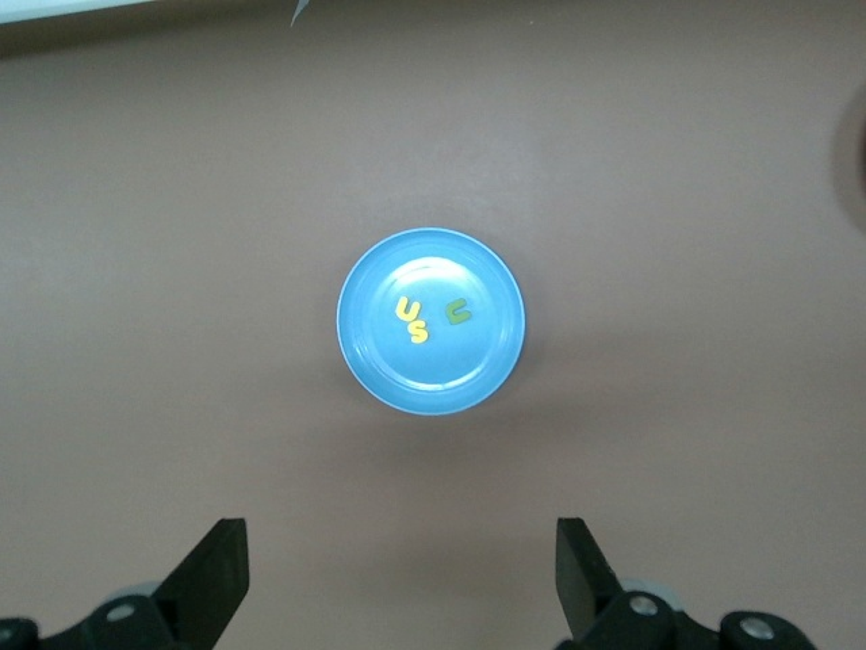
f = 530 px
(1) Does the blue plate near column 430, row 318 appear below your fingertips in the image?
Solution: No.
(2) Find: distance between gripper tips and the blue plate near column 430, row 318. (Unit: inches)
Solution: The gap is 16.0 inches.
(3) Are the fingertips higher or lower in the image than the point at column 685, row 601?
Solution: In the image, the fingertips appear higher than the point at column 685, row 601.
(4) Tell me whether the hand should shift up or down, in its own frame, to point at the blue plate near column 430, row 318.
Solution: It's up.
